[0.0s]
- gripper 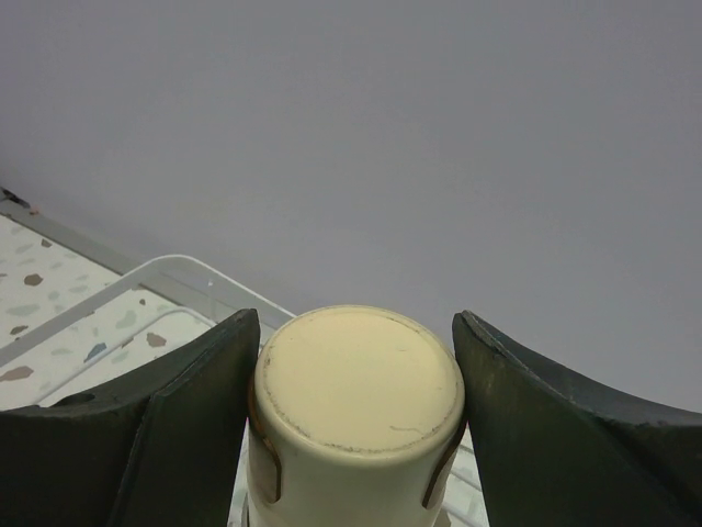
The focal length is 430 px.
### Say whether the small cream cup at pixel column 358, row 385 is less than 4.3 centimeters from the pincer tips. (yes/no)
Yes

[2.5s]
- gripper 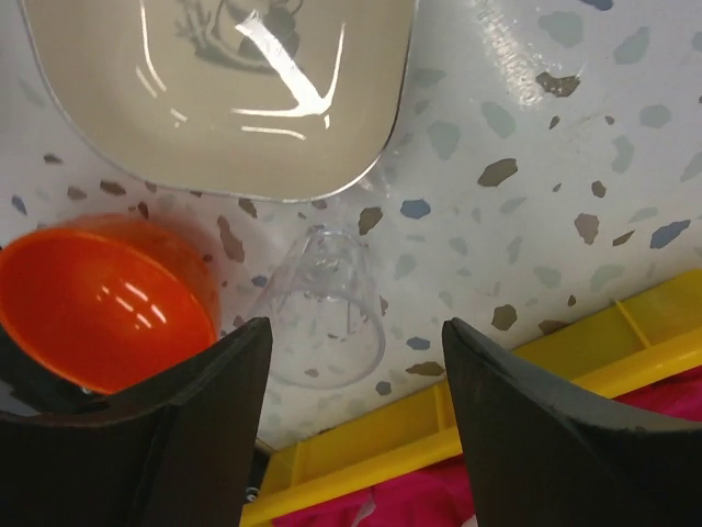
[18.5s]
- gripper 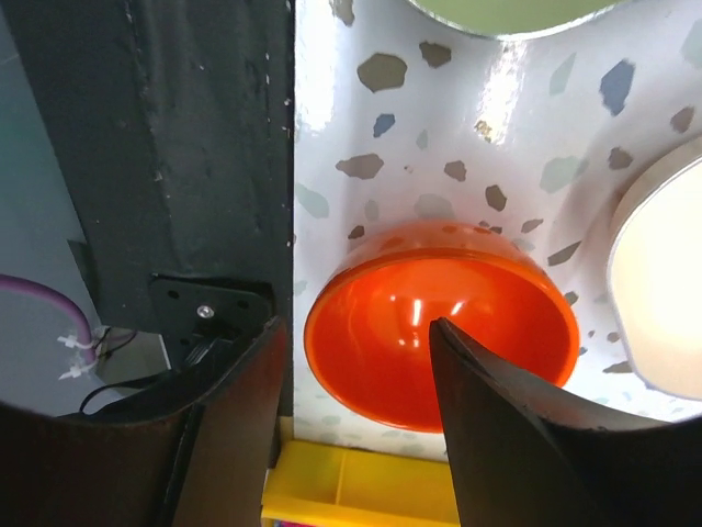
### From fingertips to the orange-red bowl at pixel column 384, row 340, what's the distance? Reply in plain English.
Approximately 8.2 centimeters.

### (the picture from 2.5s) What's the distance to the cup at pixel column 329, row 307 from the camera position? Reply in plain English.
It's about 27.7 centimeters away.

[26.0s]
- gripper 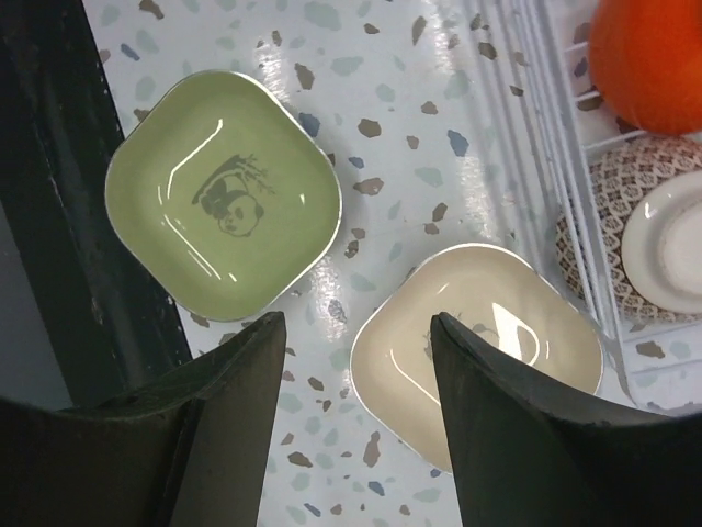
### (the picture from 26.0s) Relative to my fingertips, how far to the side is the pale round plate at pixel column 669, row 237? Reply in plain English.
Approximately 15.8 centimeters right.

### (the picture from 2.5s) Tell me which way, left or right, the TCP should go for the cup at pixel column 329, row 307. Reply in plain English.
The answer is left.

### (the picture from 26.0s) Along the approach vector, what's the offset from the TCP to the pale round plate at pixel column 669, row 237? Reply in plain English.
That'd be 6.9 centimeters.

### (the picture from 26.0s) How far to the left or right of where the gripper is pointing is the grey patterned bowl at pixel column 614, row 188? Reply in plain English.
Maybe 14.2 centimeters right.

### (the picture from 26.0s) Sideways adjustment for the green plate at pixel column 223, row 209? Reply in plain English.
9.8 centimeters left, more or less.

